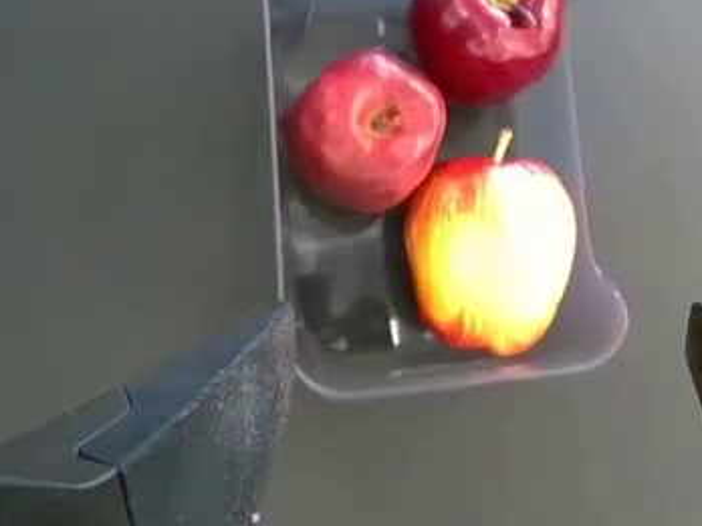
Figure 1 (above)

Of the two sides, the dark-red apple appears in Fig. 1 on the right.
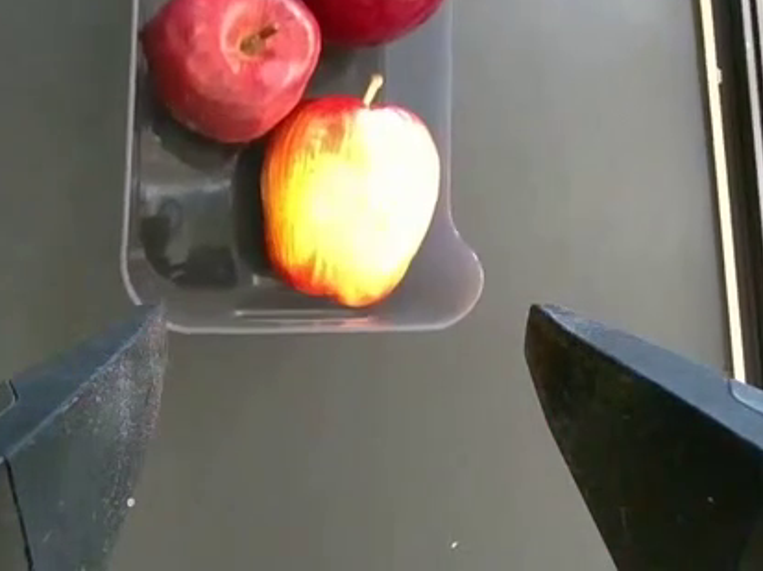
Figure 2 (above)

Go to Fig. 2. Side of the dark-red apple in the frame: left.
